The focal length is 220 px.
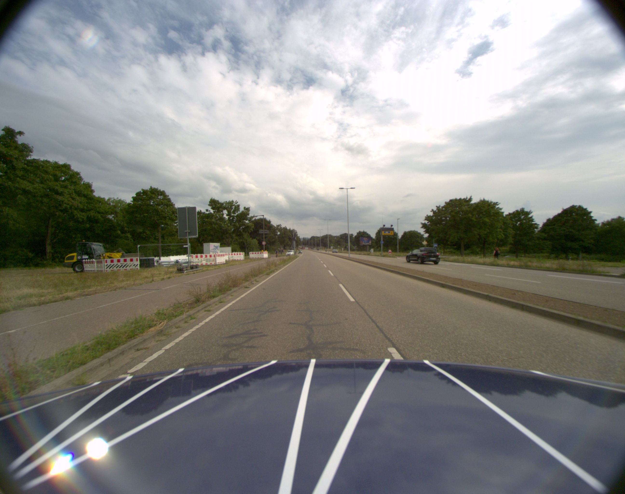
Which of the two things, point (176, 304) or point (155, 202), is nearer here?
point (176, 304)

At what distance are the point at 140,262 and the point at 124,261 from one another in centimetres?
94

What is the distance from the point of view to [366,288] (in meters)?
9.10

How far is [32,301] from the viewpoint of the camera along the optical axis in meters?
6.98

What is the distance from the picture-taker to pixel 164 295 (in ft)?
25.8

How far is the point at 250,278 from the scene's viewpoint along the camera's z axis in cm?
1128

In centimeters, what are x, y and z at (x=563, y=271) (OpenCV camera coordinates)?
(1717, 153, 1507)

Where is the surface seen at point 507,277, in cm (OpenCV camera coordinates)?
(1127, 164, 1277)

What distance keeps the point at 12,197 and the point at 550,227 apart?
93009mm

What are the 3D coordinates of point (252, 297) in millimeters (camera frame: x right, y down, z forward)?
(-2149, 1692, 7686)

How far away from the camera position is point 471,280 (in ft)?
36.5

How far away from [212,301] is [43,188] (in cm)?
2690

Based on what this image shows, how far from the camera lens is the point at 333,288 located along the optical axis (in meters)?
9.25

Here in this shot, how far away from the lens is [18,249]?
91.7ft

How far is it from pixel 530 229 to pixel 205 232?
71.0m

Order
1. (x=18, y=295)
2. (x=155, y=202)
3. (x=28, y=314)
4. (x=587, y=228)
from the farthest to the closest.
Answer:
(x=587, y=228) → (x=155, y=202) → (x=18, y=295) → (x=28, y=314)

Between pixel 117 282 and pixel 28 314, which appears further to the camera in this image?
pixel 117 282

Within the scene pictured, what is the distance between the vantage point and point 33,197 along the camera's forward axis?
19.7 metres

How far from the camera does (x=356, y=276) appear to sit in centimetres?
1325

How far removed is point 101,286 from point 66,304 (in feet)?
10.8

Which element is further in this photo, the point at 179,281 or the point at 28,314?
the point at 179,281

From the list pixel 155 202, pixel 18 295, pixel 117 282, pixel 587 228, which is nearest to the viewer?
pixel 18 295

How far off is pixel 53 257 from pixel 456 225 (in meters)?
66.6
